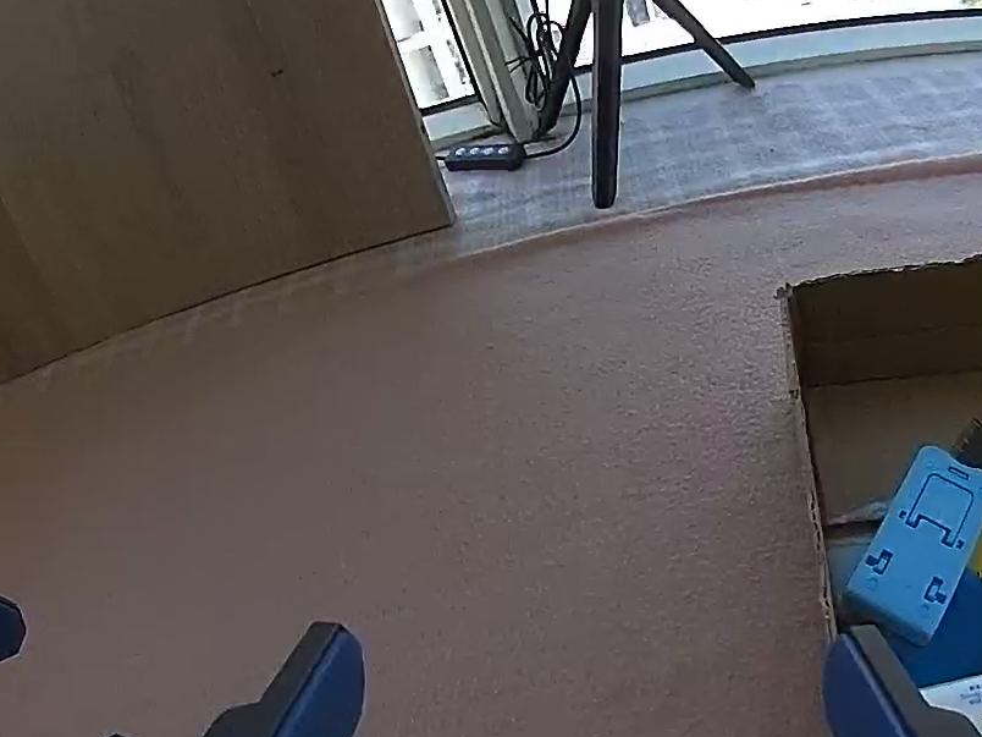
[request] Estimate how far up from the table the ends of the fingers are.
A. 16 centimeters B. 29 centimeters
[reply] A
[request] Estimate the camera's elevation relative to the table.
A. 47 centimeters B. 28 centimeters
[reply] B
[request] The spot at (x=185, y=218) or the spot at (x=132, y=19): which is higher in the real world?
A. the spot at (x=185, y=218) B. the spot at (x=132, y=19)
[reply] B
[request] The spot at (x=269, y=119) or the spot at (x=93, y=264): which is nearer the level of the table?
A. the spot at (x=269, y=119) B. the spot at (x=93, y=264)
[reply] B
